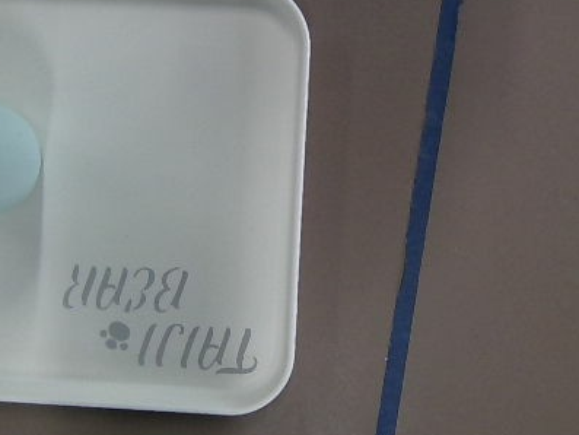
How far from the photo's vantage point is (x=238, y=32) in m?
0.344

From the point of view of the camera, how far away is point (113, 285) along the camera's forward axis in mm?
359

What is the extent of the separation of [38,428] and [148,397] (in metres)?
0.064

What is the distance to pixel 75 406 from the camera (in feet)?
1.201

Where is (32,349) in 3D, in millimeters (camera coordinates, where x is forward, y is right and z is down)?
(362, -138, 71)

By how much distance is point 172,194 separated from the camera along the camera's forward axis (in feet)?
1.160

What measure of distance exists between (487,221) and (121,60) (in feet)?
0.683

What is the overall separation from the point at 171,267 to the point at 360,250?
0.101 metres

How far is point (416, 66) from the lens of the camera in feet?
1.135

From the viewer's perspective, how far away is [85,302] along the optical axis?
1.180ft

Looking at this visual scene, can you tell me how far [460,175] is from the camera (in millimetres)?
351

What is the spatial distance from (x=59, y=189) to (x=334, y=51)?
6.35 inches

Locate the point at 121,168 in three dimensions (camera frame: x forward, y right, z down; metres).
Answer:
(0.353, -0.088, -0.026)

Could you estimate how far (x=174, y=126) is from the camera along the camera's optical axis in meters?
0.350

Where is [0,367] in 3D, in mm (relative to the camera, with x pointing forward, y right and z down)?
(363, -155, 80)

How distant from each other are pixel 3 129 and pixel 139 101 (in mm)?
68

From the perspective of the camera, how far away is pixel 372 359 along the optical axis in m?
0.362

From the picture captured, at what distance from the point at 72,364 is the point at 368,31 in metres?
0.235
